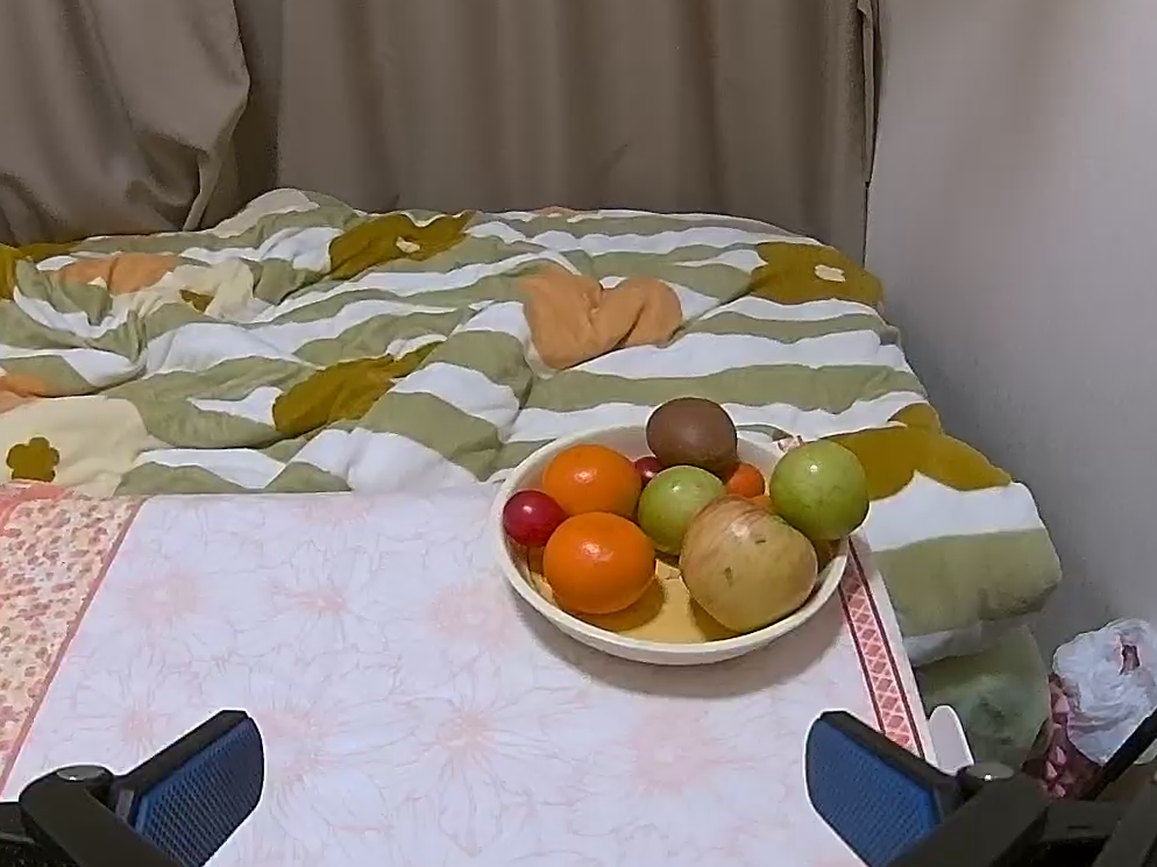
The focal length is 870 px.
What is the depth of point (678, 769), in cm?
39.7
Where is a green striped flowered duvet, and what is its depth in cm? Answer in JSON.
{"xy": [284, 359], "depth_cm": 106.5}
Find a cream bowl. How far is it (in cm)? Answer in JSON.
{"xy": [750, 638], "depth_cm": 41.3}
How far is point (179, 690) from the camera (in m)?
0.442
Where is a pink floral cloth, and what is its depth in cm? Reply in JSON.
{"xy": [400, 684], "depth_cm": 44.5}
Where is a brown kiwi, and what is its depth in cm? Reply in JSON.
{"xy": [691, 434], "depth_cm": 51.1}
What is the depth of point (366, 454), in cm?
85.0
